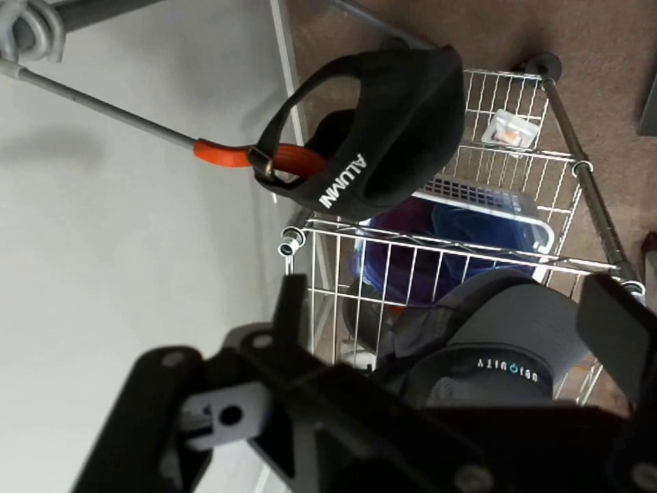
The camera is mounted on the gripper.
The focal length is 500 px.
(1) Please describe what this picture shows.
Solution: A black cap marked ALUMNI hangs on an orange-tipped rod above a metal wire rack containing a cap marked UBIQUITY and a light-coloured plastic basket, with dark gripper parts in the foreground.
(2) Between the cap at (404,131) and point (588,433), which is nearer the lens?
Solution: point (588,433)
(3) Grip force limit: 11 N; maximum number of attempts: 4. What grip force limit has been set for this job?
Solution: 11 N
(4) Estimate how far from the lens point (625,209) is. I need it in inches. No need to be exact. Leave out the unit.
Solution: 57
(5) Please compare point (74,59) and point (642,87) and say which is nearer to the camera.
Solution: point (74,59)
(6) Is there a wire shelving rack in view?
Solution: Yes, a metal wire rack is in view.
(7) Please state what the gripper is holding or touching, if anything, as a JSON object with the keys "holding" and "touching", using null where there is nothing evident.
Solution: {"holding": null, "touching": null}
